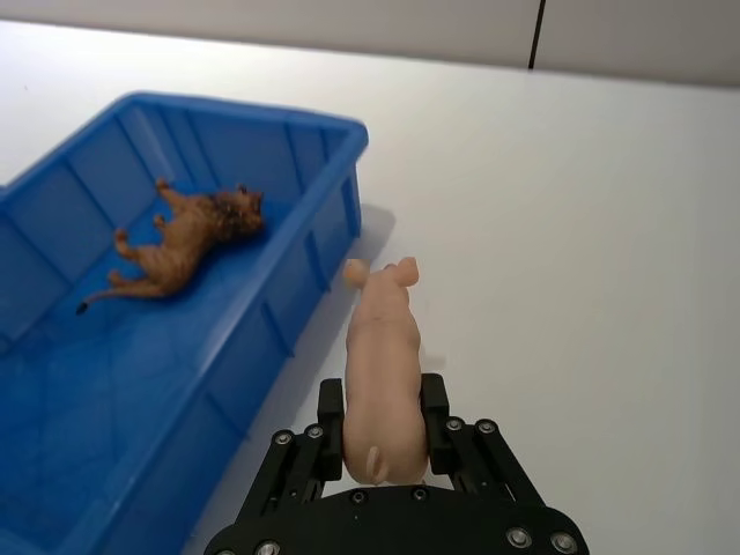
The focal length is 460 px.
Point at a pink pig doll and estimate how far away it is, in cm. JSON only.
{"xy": [385, 371], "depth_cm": 15.9}
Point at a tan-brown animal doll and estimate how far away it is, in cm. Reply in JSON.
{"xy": [186, 237], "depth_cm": 27.0}
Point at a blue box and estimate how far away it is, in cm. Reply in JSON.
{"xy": [278, 312], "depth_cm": 21.8}
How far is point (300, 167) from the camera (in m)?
0.288
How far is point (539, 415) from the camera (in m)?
0.213
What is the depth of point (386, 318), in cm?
17.1
